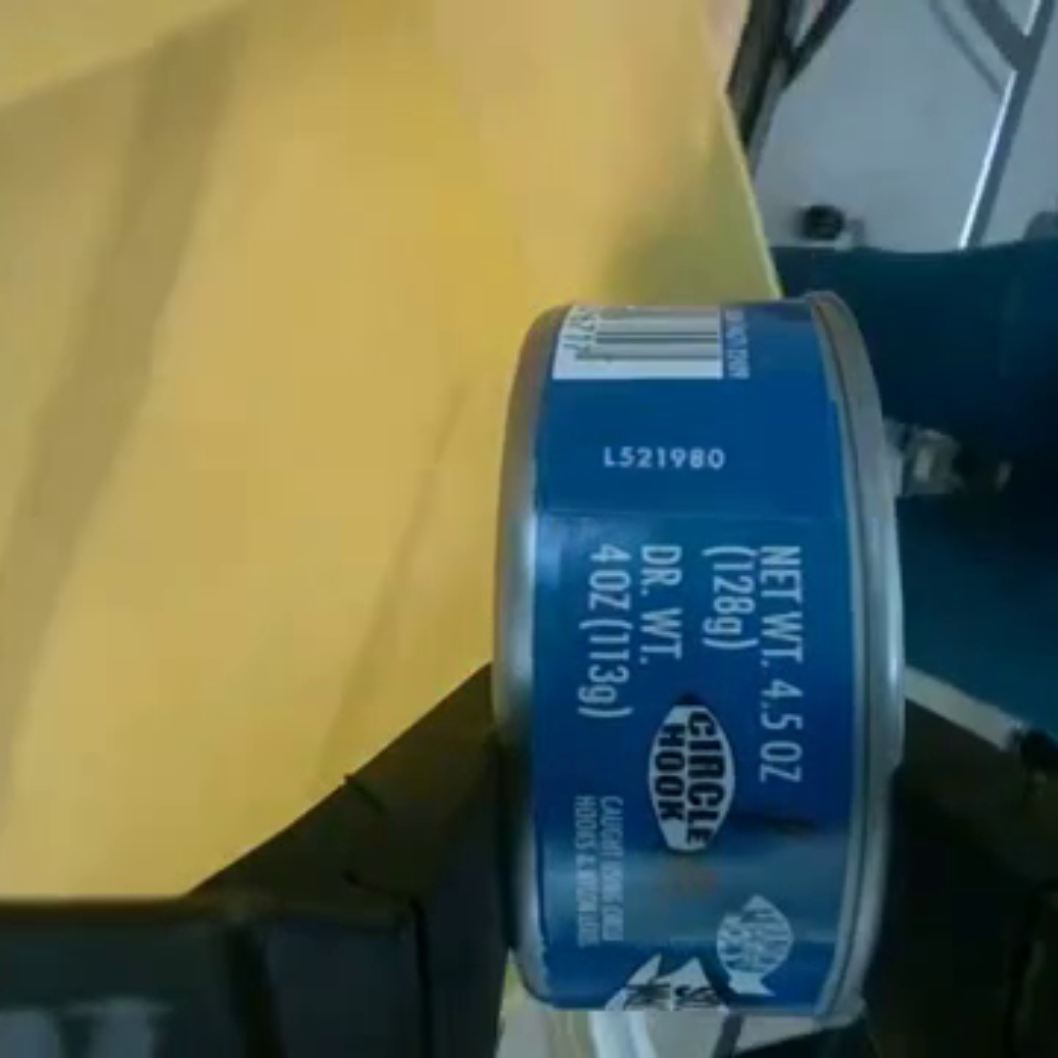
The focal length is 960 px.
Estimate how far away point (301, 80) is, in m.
0.19
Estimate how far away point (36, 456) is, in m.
0.17
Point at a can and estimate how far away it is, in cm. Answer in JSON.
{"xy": [700, 653], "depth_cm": 7.7}
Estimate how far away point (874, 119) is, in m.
1.67
